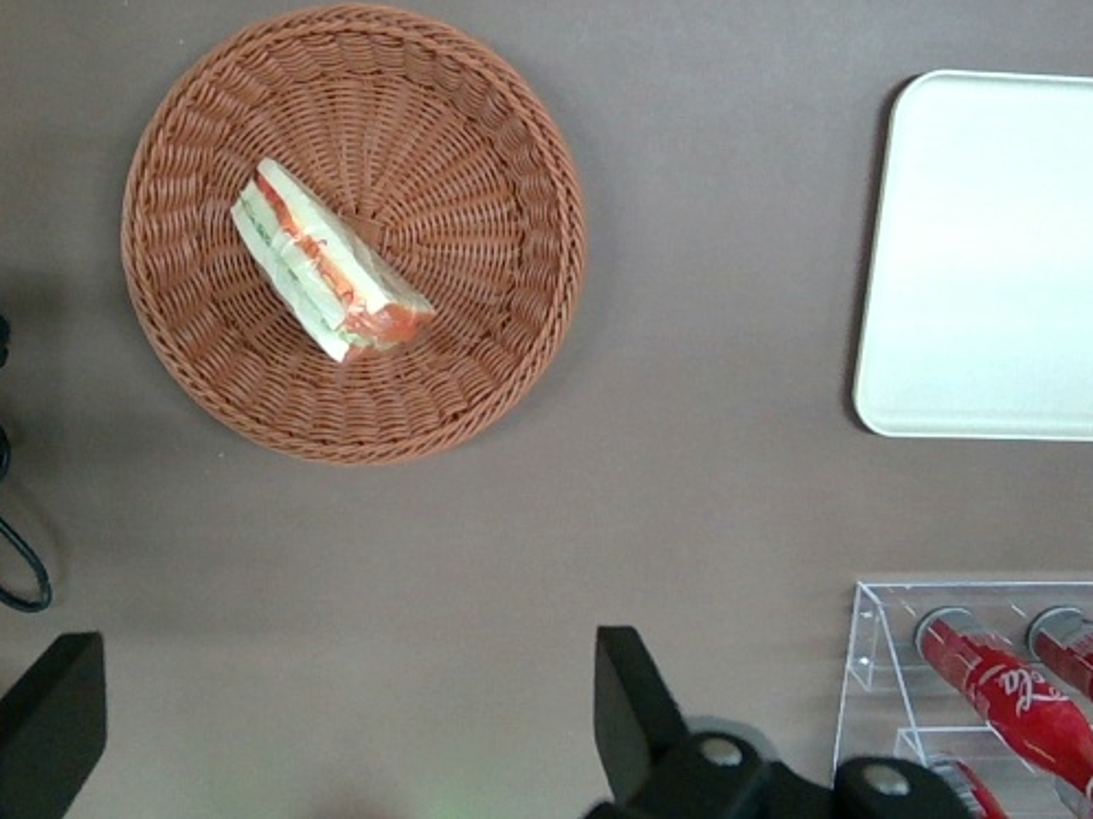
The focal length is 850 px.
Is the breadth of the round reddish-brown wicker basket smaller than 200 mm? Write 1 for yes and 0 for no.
0

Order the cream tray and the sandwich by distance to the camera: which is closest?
the sandwich

